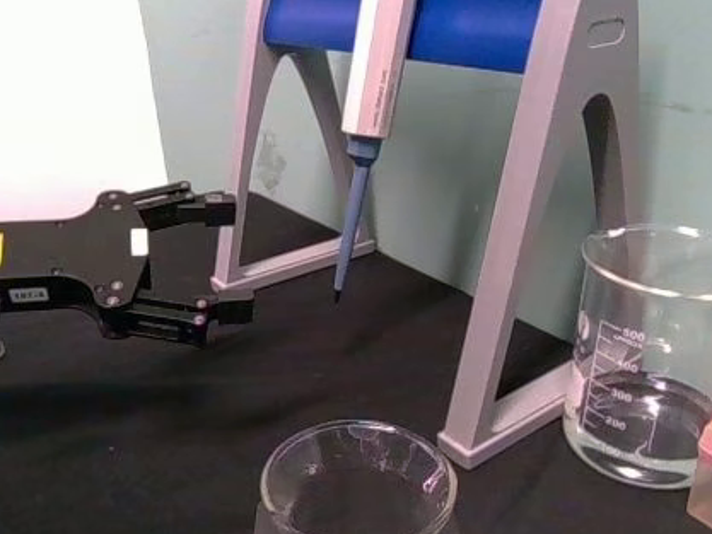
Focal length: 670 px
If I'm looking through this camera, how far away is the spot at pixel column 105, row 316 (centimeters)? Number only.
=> 31.7
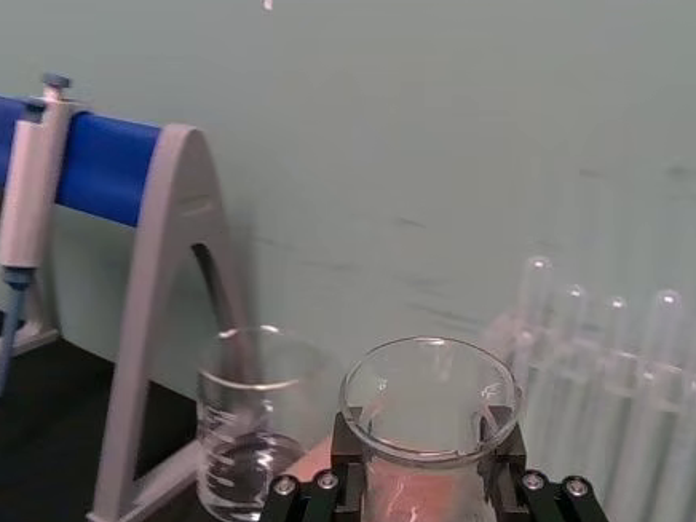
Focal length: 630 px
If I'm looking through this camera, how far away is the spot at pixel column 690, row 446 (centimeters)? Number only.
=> 36.2
